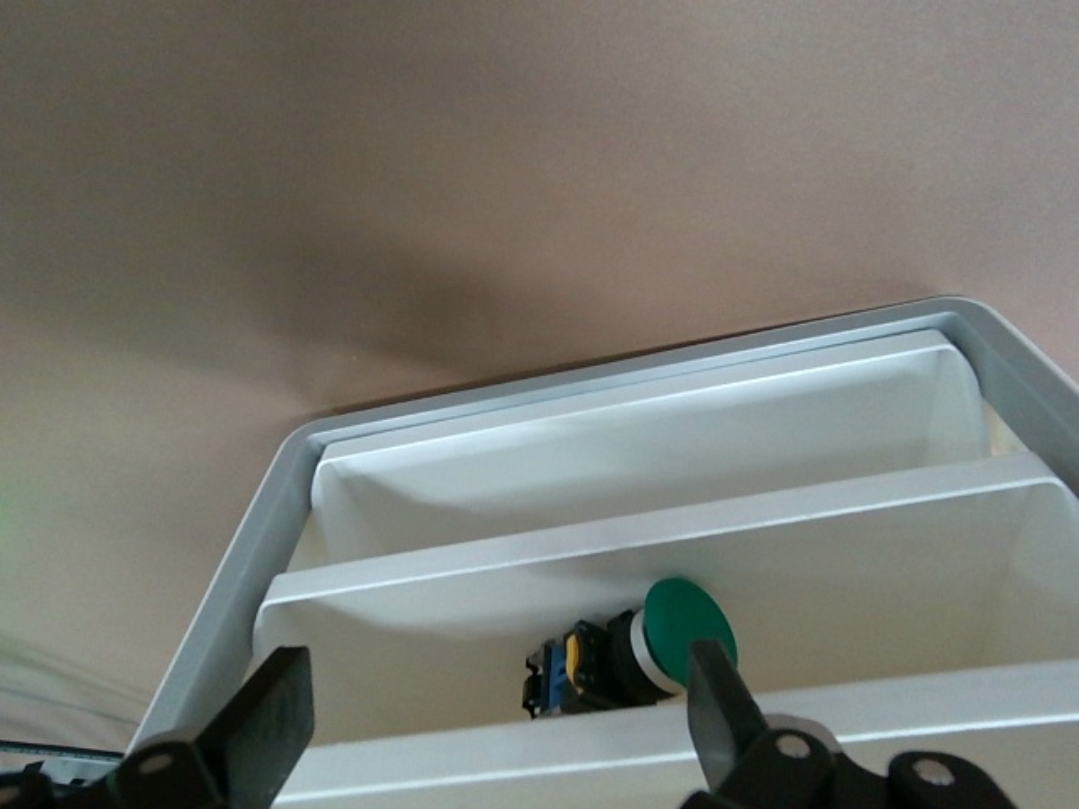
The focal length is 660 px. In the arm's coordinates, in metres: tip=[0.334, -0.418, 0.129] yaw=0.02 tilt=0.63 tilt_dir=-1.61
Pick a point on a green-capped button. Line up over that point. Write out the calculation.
Green-capped button: at (683, 616)
Going straight down, the gripper lands at: (528, 349)
Gap right in the image: about 0.053 m
Gap up in the image: about -0.035 m
Image right, in the arm's axes = (cos(yaw), sin(yaw)) = (cos(0.02), sin(0.02)) = (1.000, 0.020)
Image up, in the arm's axes = (-sin(yaw), cos(yaw)) = (-0.020, 1.000)
Move = gap right * image right + gap up * image up = 0.053 * (1.000, 0.020) + (-0.035) * (-0.020, 1.000) = (0.054, -0.034) m
New position = tip + move = (0.334, -0.418) + (0.054, -0.034) = (0.388, -0.452) m
Distance to move = sqrt(0.054^2 + (-0.034)^2) = 0.064 m
Lined up before the move (within 0.02 m)? 0.064 >= 0.02, so no
